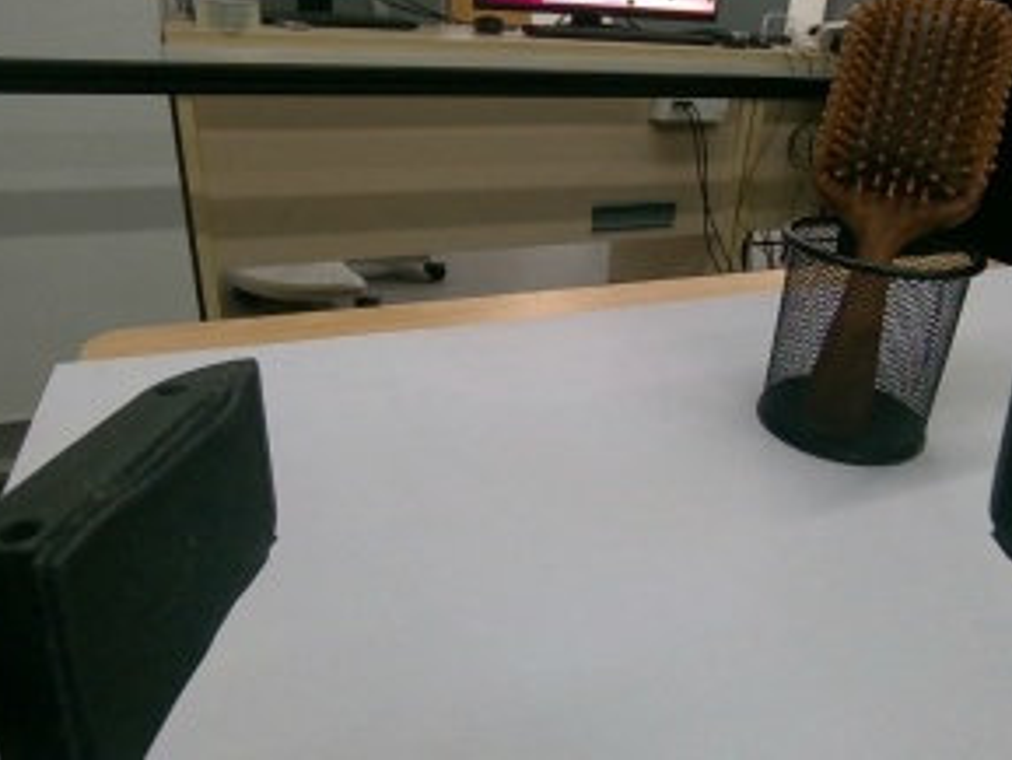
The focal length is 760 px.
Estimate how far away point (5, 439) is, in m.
1.339
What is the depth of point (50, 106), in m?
1.190
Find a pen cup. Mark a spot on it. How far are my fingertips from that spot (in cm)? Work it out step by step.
Where the fingertips would meet: pixel (615, 391), depth ~ 11.4 cm
Pen cup: pixel (866, 316), depth ~ 33.0 cm
Ahead = object depth - fingertip depth = 33.0 - 11.4 = 21.6 cm
Right of the fingertips ~ 12.8 cm
Down from the fingertips ~ -1.8 cm
Straight-line distance = sqrt(ahead**2 + right**2 + down**2) = sqrt(21.6**2 + 12.8**2 + (-1.8)**2) = 25.2 cm
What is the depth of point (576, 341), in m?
0.471
